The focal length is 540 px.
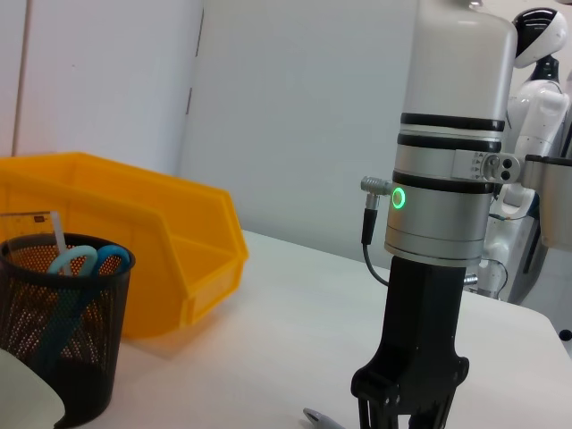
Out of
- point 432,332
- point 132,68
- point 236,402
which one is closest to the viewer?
point 432,332

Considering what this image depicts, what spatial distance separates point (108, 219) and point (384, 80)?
1.713 feet

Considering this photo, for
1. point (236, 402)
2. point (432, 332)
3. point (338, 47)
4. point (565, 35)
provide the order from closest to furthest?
1. point (432, 332)
2. point (236, 402)
3. point (338, 47)
4. point (565, 35)

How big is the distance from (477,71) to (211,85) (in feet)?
2.22

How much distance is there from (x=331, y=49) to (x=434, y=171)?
0.60 m

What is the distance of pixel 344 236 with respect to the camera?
87.6 cm

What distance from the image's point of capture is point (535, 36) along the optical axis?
73.81 inches

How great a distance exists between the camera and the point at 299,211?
0.89 meters

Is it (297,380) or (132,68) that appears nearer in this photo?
(297,380)

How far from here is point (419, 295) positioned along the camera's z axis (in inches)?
11.69

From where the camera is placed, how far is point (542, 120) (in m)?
1.77

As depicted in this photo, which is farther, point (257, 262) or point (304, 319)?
point (257, 262)

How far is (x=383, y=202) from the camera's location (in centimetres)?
85.5

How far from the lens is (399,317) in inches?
12.08

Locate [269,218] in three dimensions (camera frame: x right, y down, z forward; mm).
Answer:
(-17, 3, 904)

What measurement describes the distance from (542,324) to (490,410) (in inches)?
11.48

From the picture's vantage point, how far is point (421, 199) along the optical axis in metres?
0.29

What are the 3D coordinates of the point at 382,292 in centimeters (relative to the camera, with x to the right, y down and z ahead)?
(13.6, 10.1, 71.9)

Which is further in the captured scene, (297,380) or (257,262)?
(257,262)

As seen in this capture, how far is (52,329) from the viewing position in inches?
13.10

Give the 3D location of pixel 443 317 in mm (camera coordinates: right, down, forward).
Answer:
(90, 56, 302)

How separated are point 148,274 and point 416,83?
26.6 cm

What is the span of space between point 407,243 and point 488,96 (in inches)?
3.33
